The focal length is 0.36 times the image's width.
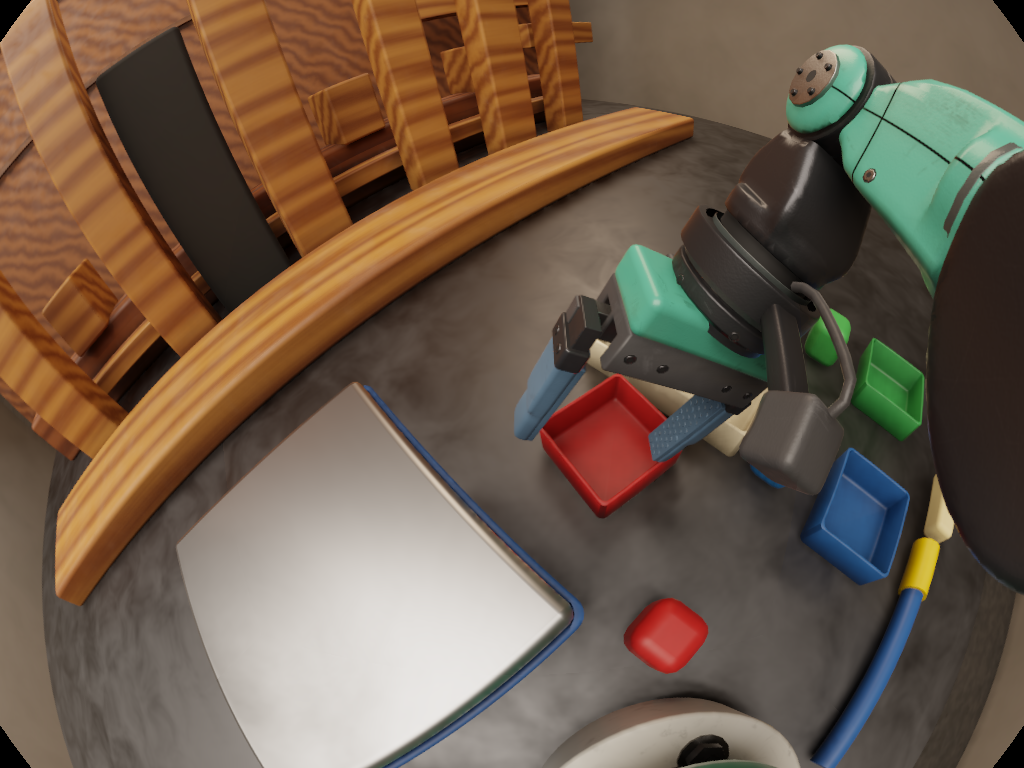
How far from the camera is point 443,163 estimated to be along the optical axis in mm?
557

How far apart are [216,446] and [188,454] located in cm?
3.5

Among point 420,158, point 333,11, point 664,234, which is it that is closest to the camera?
point 664,234

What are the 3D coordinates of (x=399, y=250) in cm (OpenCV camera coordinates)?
(-12.0, -14.3, 36.6)

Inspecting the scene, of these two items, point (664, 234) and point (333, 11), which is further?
point (333, 11)

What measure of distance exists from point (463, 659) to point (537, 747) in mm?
155

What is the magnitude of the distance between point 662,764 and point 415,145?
2.391ft

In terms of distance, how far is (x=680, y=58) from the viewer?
53.31 inches

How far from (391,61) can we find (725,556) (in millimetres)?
694

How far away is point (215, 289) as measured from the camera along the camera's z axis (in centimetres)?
41.8

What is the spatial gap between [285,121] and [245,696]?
0.555 metres

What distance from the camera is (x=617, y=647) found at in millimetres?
170

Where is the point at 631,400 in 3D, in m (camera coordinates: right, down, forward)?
(0.083, 0.012, 0.250)

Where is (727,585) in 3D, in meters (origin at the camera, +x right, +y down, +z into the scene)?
(0.132, 0.123, 0.177)

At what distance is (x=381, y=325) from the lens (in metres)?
0.372

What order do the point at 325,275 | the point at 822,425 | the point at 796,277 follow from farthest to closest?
the point at 325,275
the point at 796,277
the point at 822,425

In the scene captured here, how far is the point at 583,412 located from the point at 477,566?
7.15 inches

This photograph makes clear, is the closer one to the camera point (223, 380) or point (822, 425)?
point (822, 425)

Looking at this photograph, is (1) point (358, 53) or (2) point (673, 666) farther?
(1) point (358, 53)

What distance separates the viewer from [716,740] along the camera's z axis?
0.307 ft

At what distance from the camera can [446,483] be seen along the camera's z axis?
0.351 feet

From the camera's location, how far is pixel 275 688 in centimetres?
6.7

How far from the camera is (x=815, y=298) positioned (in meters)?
0.074
